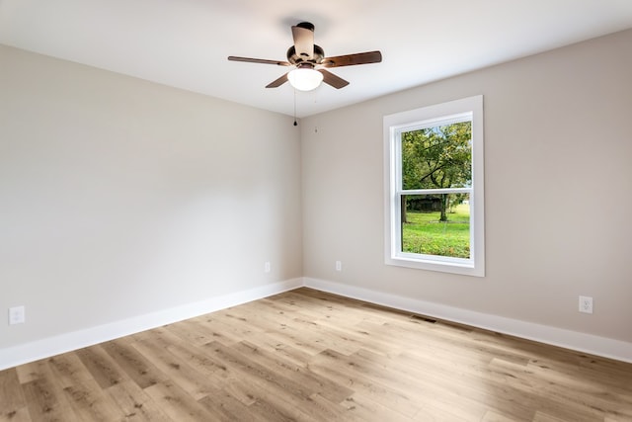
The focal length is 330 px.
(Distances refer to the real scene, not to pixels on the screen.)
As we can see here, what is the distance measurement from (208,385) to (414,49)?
2.96 meters

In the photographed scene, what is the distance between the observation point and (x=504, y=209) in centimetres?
304

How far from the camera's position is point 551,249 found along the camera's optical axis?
9.17ft

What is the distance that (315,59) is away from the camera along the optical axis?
7.69 ft

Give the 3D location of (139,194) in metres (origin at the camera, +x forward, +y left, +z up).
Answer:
(3.25, 1.72, 0.16)

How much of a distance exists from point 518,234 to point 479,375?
1.31 meters

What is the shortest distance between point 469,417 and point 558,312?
149 centimetres

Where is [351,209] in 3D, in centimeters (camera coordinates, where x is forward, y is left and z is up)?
(427, -45, 3)

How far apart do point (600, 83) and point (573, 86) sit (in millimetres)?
169

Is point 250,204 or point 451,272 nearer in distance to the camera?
point 451,272

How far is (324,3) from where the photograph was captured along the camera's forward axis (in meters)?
2.09

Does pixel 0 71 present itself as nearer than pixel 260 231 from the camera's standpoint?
Yes

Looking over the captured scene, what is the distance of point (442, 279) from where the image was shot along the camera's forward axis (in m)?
3.46

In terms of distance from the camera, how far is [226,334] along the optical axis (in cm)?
312

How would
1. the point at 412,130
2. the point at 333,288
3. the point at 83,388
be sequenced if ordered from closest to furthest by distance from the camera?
the point at 83,388, the point at 412,130, the point at 333,288

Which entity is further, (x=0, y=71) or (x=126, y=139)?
(x=126, y=139)

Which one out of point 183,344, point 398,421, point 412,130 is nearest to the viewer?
point 398,421

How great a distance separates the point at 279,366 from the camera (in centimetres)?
251

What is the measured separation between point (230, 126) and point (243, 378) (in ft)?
9.14

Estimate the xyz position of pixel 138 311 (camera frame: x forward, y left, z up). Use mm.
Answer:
(3238, 1725, -980)

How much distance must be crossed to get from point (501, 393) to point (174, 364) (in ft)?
7.54

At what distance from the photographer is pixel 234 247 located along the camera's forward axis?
4.05 m

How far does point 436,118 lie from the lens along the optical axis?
345cm
